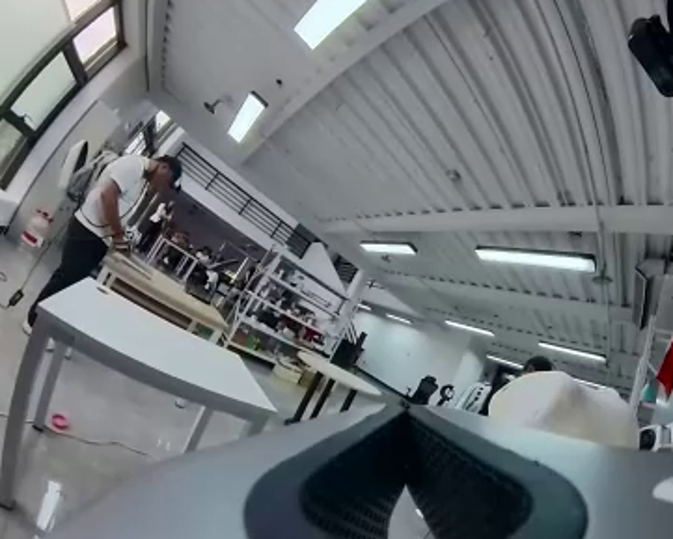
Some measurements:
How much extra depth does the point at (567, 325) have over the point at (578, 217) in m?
1.96 metres
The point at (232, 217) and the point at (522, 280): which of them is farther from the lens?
the point at (232, 217)
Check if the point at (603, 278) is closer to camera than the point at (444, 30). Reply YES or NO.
NO
